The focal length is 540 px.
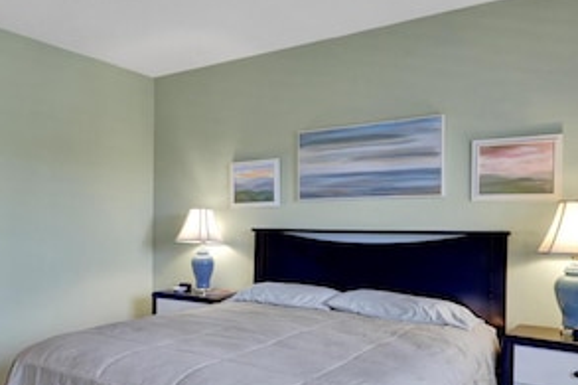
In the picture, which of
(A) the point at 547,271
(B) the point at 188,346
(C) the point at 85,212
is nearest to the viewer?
(B) the point at 188,346

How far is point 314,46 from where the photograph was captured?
13.1 feet

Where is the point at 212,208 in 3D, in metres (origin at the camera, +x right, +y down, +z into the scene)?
(-0.65, 0.13, 4.34)

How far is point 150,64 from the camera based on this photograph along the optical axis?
4.32m

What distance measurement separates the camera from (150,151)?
466 centimetres

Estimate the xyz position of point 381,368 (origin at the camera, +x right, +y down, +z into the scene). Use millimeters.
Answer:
(319, 640, 2006)

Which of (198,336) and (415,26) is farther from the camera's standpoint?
(415,26)

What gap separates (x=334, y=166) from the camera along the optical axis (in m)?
3.85

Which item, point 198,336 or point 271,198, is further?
point 271,198

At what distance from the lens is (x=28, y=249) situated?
3.47 m

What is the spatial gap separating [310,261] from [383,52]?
1442mm

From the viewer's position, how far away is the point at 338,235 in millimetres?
3776

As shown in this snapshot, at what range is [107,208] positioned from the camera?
4157 mm

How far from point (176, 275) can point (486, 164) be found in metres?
2.50

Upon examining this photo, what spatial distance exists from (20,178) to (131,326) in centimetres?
167

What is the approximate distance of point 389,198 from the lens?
12.0 feet

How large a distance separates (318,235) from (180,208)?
133cm

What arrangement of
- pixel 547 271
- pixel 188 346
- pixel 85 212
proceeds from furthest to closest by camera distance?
pixel 85 212 → pixel 547 271 → pixel 188 346

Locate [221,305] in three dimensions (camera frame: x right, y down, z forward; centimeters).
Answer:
(-44, 72, 336)

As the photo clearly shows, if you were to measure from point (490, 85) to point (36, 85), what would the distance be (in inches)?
114

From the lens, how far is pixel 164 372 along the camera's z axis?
1.81 m

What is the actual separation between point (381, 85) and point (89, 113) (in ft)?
6.99
